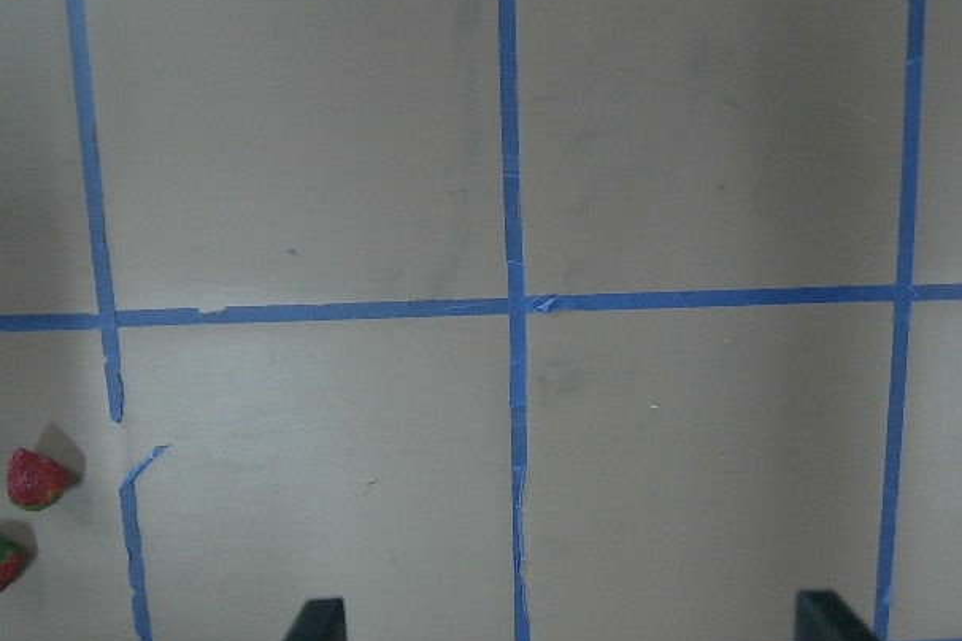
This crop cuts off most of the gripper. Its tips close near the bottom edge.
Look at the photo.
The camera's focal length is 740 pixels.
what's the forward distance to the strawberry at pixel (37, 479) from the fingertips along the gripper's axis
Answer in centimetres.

25.7 cm more.

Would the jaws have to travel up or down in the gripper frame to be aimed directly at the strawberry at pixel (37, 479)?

Shift down.

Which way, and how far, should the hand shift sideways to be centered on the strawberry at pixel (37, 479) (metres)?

Just about 0.288 m to the left.

